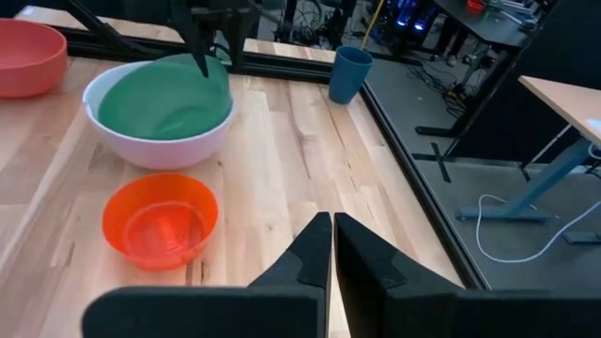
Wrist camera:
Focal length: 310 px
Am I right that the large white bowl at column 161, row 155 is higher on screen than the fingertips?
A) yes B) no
A
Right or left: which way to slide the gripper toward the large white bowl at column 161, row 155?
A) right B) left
B
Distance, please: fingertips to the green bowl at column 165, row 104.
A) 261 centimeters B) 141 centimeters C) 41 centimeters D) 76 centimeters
C
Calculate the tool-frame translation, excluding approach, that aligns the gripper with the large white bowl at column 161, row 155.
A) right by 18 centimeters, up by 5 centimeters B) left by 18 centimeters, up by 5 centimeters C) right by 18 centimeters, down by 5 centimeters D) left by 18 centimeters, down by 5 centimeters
D
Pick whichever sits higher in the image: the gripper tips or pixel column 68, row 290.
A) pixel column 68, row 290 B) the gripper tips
B
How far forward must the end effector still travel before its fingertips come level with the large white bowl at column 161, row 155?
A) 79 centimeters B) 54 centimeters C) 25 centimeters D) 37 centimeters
C
